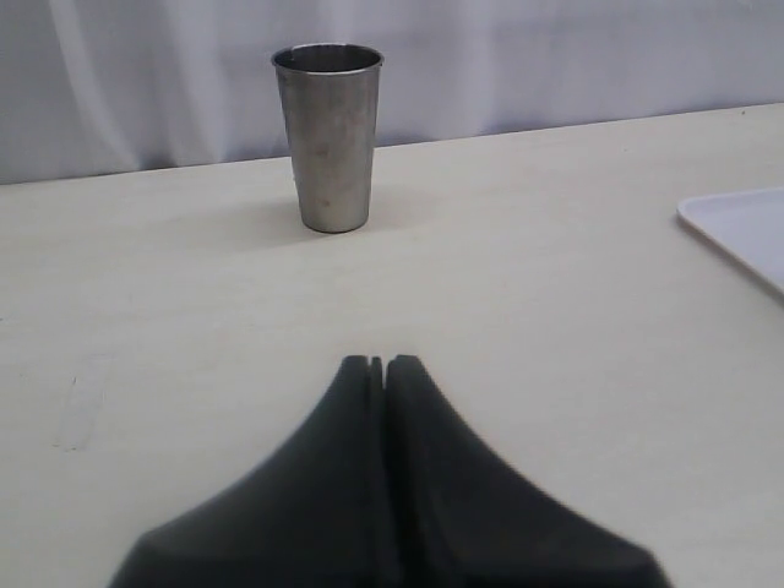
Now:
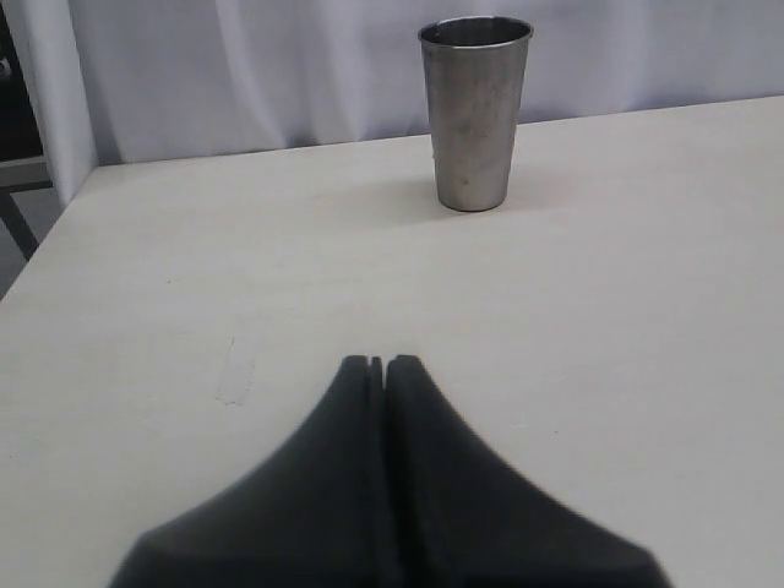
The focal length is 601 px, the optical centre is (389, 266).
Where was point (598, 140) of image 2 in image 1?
[453, 162]
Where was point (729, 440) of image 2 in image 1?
[568, 438]
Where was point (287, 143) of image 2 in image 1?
[140, 165]
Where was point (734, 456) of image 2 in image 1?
[573, 453]
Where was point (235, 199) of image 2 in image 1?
[81, 225]
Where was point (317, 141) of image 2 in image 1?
[175, 163]
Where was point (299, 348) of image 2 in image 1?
[152, 383]
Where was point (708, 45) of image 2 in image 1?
[545, 76]
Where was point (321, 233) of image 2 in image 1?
[178, 259]
